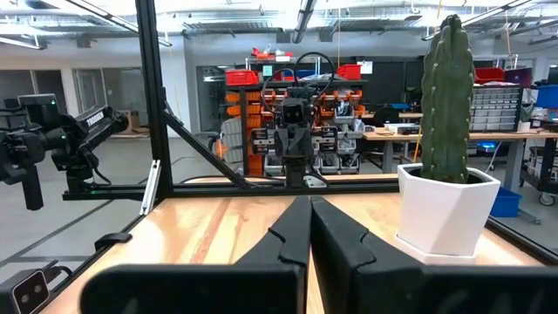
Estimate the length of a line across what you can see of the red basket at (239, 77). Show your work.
Actual size ≈ 26.7 cm
Edge pixels: (226, 77), (257, 77)
Apparent size = 257 − 226 = 31 px
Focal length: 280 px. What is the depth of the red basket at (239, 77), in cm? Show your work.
Distance from the camera = focal length × actual size / apparent size = 280 × 26.7 / 31 = 241.2 cm
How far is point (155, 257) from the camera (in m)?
0.48
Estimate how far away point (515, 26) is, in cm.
451.1
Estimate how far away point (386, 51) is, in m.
4.74
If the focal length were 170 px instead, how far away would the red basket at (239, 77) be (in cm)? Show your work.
Distance from the camera = focal length × actual size / apparent size = 170 × 26.7 / 31 = 146.4 cm
